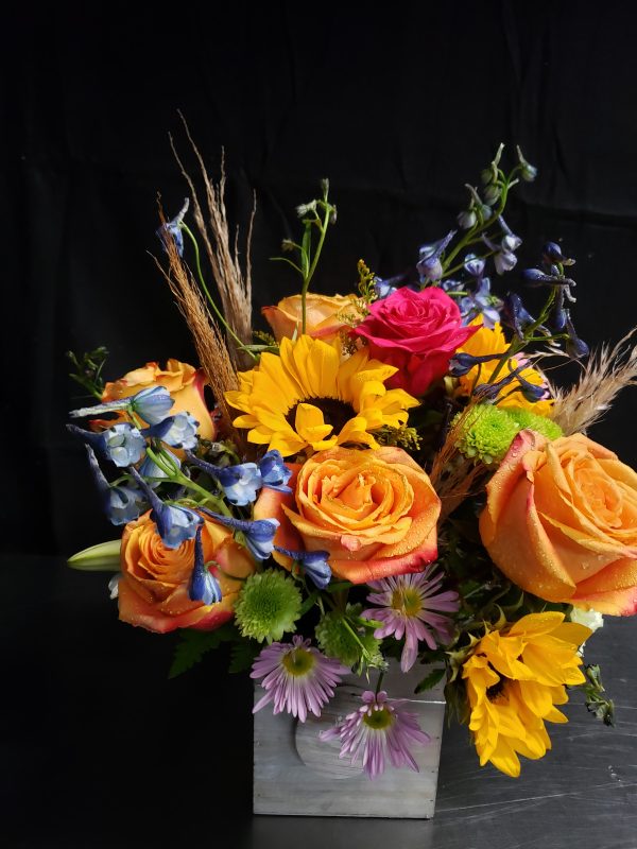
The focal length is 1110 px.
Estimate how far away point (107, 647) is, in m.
0.91
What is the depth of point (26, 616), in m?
0.96
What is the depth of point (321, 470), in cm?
62.8
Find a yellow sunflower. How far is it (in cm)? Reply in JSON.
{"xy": [317, 397], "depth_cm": 69.3}
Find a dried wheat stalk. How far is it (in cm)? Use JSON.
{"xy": [222, 250], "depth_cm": 76.1}
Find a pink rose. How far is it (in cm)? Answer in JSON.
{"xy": [415, 335], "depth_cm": 66.4}
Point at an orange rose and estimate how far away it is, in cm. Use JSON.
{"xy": [357, 513], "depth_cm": 60.6}
